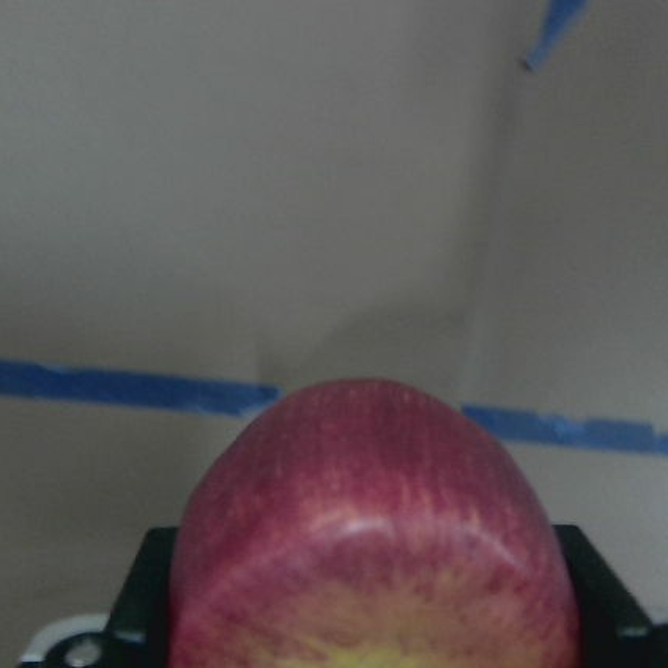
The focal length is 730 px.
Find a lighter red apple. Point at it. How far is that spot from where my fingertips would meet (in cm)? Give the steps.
Where the fingertips would meet: at (360, 554), depth ≈ 16.0 cm
Lighter red apple: at (364, 533), depth ≈ 12.5 cm
Forward = object depth − fingertip depth = 12.5 − 16.0 = -3.5 cm
Right of the fingertips ≈ -0.2 cm
Down from the fingertips ≈ -1.6 cm
Straight-line distance = √(forward² + right² + down²) = √((-3.5)² + (-0.2)² + (-1.6)²) = 3.9 cm
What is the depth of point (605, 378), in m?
0.209
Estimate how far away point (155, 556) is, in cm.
13.8
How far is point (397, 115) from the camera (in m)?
0.189
